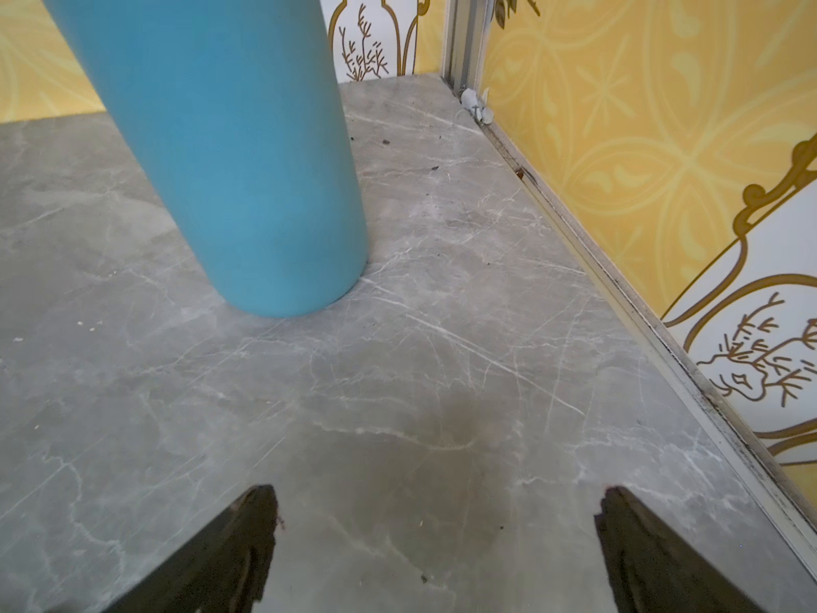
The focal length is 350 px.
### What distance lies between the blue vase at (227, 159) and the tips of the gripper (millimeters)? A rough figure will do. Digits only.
140

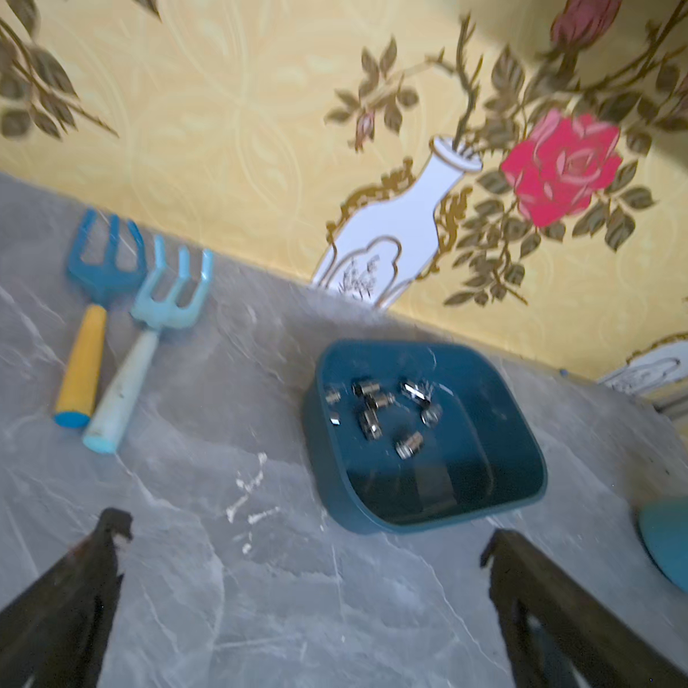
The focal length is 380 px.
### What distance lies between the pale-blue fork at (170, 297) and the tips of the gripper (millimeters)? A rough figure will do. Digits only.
338

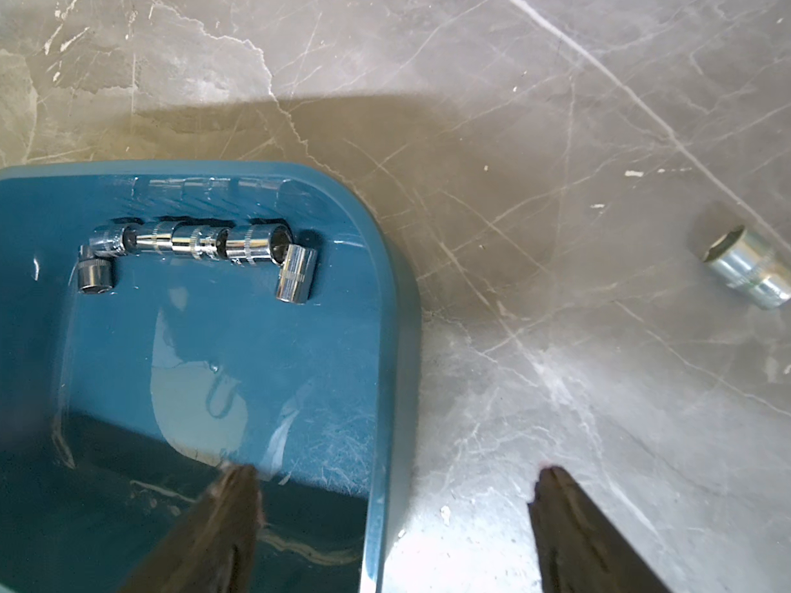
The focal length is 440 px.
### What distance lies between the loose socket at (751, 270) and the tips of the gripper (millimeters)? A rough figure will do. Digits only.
137

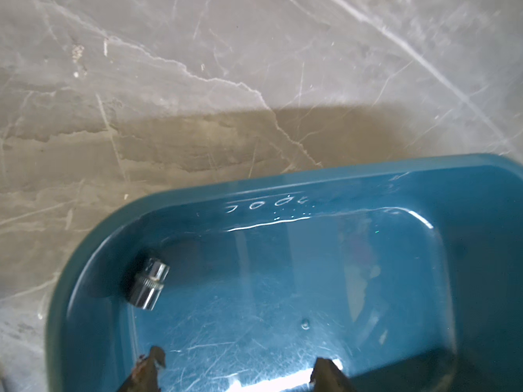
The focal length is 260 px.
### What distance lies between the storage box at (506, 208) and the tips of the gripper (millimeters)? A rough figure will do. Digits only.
168

